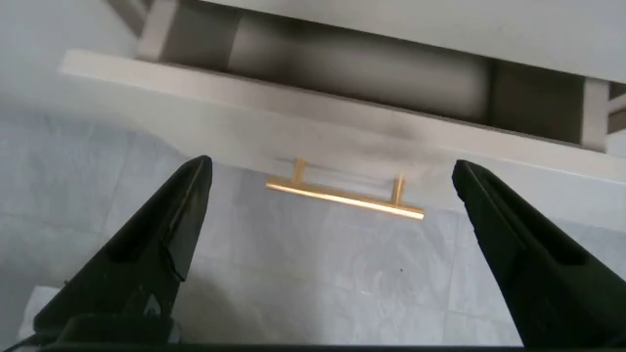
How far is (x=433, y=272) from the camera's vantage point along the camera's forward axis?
0.695 m

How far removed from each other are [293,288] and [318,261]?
79mm

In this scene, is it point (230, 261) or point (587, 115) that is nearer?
point (587, 115)

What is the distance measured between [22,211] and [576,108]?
3.334 feet

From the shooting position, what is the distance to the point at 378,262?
0.699 metres

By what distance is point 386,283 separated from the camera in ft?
2.267

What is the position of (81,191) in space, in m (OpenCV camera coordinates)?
(-0.541, 0.039, 0.746)

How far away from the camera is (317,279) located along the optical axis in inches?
27.33

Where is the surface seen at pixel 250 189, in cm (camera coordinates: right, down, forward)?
(-14.0, 3.3, 73.3)

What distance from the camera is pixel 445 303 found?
0.683 m

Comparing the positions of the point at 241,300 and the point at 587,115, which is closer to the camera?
the point at 587,115

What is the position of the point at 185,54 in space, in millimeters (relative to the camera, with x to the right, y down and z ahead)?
(-107, -102, 270)

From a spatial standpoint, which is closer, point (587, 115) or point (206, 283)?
point (587, 115)

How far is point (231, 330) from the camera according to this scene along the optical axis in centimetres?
69.8

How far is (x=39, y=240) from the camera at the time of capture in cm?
72.8

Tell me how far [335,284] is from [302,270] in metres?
0.078

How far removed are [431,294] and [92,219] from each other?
782mm

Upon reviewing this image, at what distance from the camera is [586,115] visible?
230 mm

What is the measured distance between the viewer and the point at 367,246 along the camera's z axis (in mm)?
705

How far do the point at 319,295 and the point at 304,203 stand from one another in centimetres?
20.1

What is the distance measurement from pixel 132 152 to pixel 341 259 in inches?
21.67
